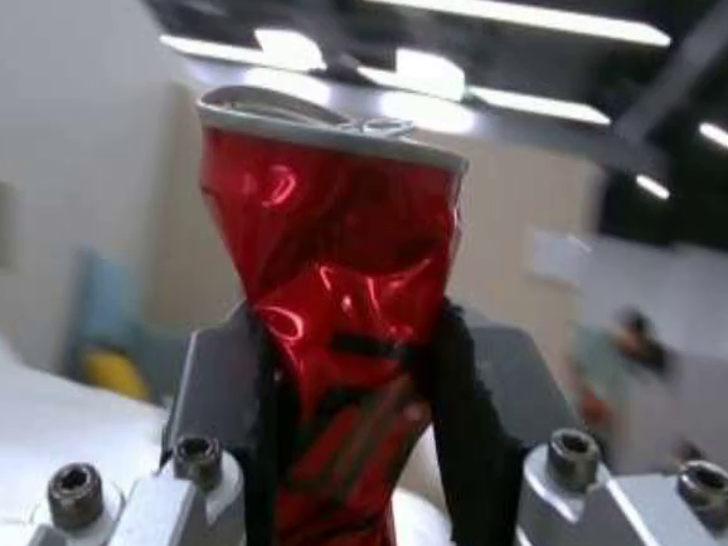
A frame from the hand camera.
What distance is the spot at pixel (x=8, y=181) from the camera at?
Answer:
It's 2.54 meters away.
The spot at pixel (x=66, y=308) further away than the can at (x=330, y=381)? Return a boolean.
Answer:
true
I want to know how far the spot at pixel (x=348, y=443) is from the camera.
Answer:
Around 0.11 meters.
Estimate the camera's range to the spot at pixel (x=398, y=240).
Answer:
About 0.11 meters from the camera.
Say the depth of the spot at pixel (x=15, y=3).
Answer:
I'd estimate 2.48 meters.
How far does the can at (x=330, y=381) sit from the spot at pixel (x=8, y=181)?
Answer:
Straight line: 2.90 meters.
